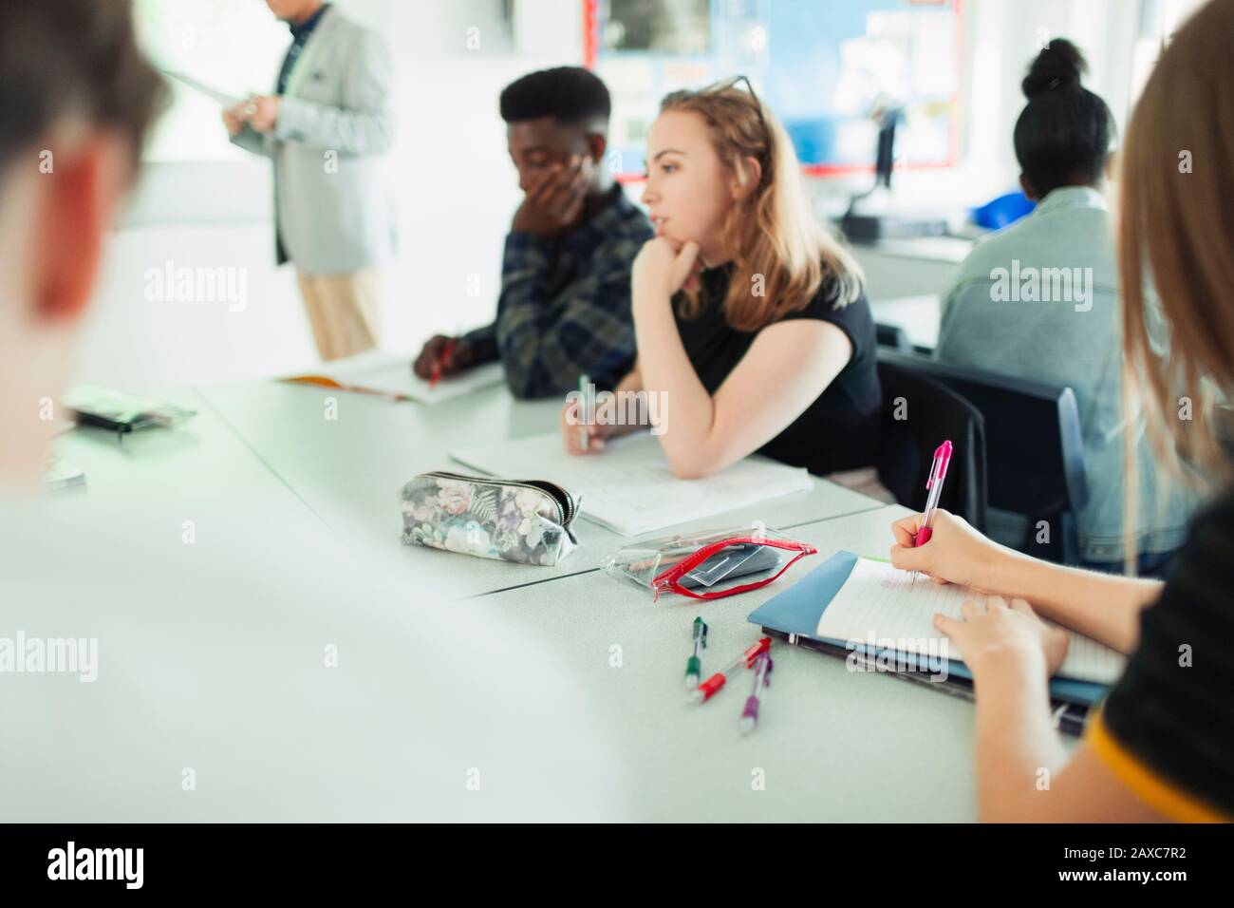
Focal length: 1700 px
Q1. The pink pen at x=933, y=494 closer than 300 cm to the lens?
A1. yep

